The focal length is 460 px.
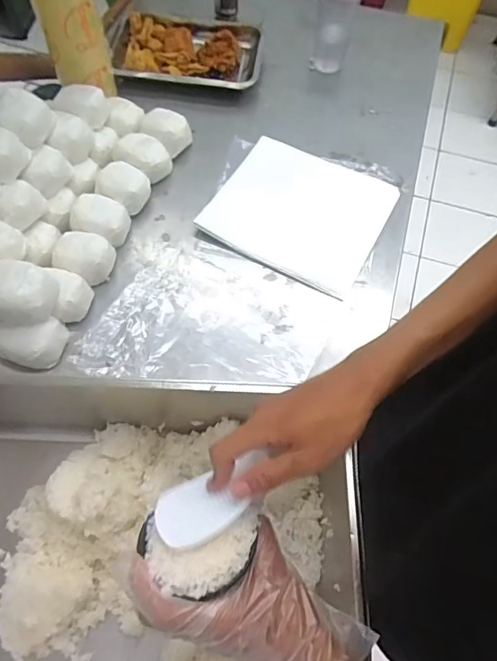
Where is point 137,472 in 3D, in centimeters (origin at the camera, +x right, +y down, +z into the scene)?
(-13.0, 16.6, 54.7)

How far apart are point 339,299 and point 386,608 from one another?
41.6 cm

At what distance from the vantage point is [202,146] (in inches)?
33.96

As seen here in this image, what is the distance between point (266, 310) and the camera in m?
0.70

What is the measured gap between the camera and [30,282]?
0.60 meters

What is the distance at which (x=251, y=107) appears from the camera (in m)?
0.92

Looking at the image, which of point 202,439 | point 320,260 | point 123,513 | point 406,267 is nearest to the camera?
point 123,513

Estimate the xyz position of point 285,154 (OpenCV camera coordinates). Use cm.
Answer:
(6.7, -31.5, 82.3)

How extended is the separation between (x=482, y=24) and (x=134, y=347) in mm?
2567

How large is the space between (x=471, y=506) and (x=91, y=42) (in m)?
0.90

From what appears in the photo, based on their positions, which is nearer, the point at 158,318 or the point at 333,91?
the point at 158,318

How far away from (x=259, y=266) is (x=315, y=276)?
0.09 metres

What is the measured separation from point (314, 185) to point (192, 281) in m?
0.28

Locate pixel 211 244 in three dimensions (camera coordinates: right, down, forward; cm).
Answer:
(-6.1, -14.1, 75.5)

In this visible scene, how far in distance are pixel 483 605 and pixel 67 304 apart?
0.59 m

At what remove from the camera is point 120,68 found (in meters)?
0.90

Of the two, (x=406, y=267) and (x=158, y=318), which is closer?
(x=158, y=318)

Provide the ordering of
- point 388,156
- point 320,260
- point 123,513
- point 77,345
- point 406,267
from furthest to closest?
point 406,267 > point 388,156 > point 320,260 > point 77,345 > point 123,513

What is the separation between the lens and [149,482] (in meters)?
0.54

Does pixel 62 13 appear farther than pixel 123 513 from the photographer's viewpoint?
Yes

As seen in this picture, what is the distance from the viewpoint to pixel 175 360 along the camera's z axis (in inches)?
25.95

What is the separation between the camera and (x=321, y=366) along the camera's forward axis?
655 mm

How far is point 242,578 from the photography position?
13.66 inches
